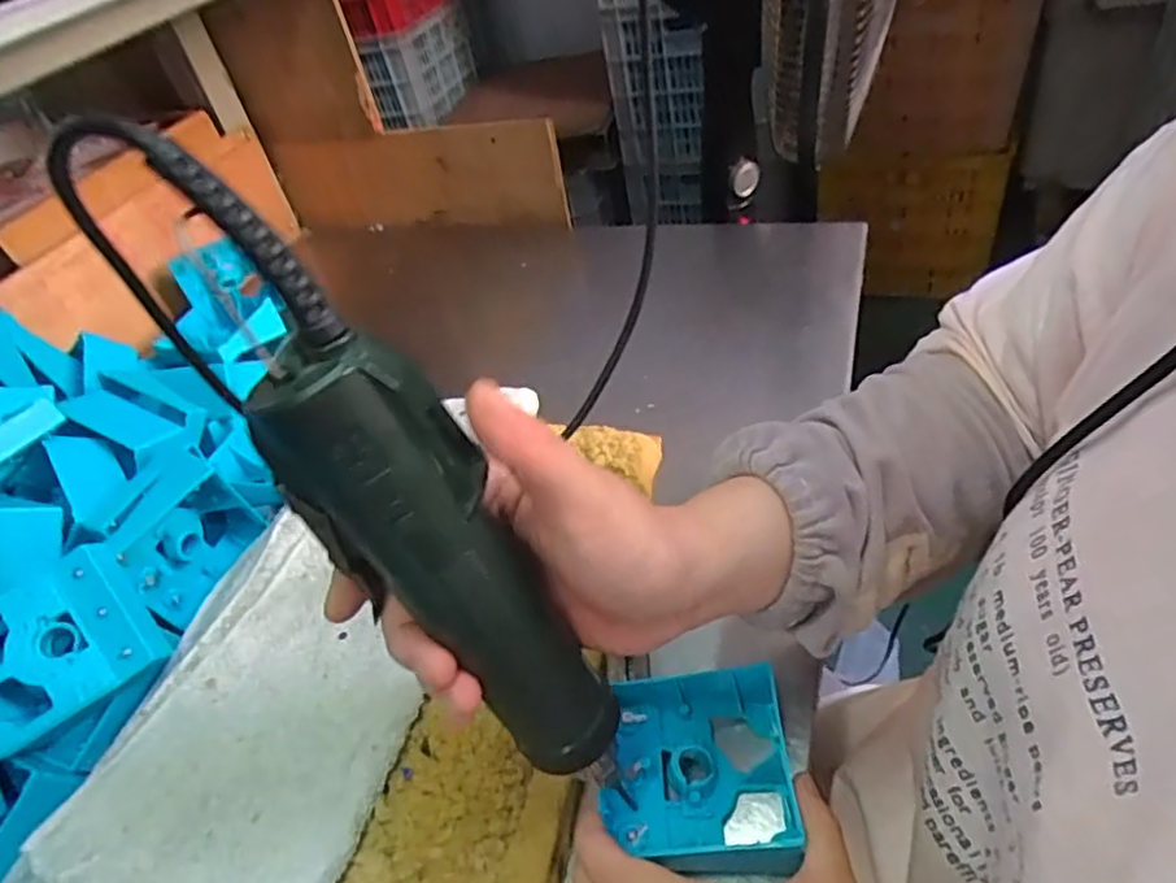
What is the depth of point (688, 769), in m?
0.343
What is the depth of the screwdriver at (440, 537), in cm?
24.9
